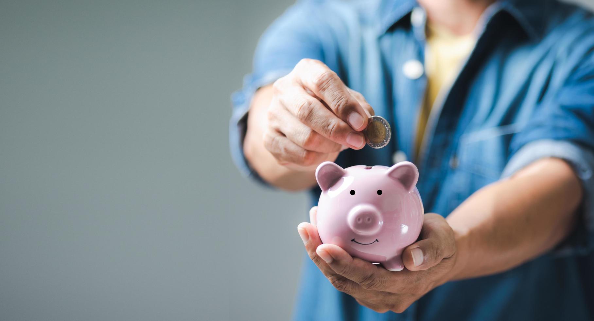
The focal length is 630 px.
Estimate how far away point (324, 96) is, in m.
0.495
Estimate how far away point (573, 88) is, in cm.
74.0
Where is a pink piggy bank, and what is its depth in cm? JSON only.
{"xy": [369, 210], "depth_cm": 49.6}
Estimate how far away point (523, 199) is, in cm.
67.4
